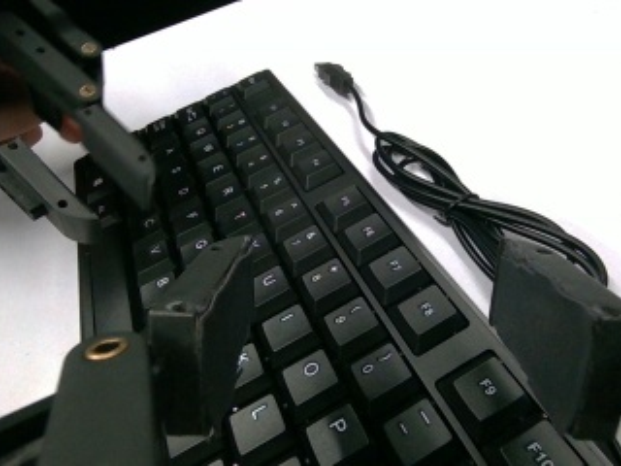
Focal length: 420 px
What's the camera's distance to point (274,350) in m? No need to be exact. Reply in plain English.
Somewhere near 0.13 metres.
How far apart are point (600,344) and point (274,350) in real space, point to point in m? No need to be exact. Reply in plain English.
It comes to 0.09 metres.
Using depth, how far is point (616,404) from point (264,146) in m? No need to be exact. Reply in plain English.
Around 0.17 metres, point to point.
Camera-to-point (259,395) range in m? No need to be exact. Reply in plain English.
Maybe 0.13 metres.
